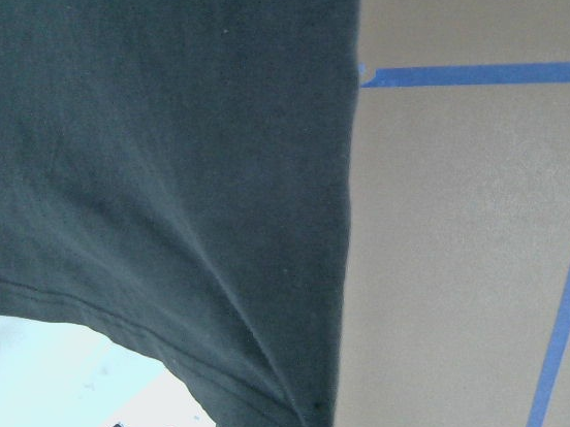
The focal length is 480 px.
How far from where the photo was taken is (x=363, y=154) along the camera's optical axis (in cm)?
27.4

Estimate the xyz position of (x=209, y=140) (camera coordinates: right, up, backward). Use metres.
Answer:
(-0.031, 0.029, -0.192)

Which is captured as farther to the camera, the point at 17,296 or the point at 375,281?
the point at 375,281

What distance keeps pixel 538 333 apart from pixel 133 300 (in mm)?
253

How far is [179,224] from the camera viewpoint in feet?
0.658

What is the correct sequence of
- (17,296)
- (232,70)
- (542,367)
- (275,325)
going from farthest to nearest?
(542,367) > (17,296) > (232,70) > (275,325)

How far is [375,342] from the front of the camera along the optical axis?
0.347m

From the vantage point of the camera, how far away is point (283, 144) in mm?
179

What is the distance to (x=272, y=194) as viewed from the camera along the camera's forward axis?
0.178 meters

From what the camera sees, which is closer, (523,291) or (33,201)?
(33,201)

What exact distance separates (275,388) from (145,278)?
0.080 m

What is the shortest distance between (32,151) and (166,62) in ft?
0.318

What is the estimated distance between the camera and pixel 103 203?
0.745ft

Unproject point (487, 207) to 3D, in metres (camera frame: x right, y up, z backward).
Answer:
(0.116, 0.003, -0.274)

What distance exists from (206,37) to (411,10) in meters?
0.104

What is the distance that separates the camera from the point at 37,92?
23.8 cm

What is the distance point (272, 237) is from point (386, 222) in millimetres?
138

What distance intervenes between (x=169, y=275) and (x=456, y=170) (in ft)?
0.544

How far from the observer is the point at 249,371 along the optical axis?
17.8 centimetres

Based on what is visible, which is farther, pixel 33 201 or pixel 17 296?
pixel 17 296

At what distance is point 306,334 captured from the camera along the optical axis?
16.1 cm

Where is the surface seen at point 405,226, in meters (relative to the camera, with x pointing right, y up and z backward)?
(0.073, -0.008, -0.293)

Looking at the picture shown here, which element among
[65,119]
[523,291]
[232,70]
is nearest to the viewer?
[232,70]
